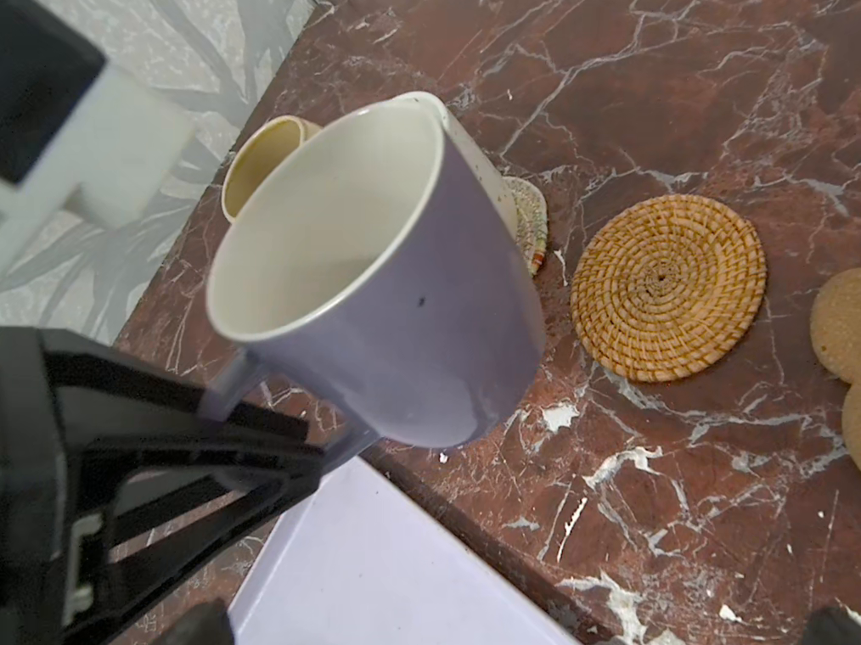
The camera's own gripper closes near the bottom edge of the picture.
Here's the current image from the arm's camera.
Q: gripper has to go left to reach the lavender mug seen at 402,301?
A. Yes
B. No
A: A. Yes
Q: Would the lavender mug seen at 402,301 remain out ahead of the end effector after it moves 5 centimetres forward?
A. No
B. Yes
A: B. Yes
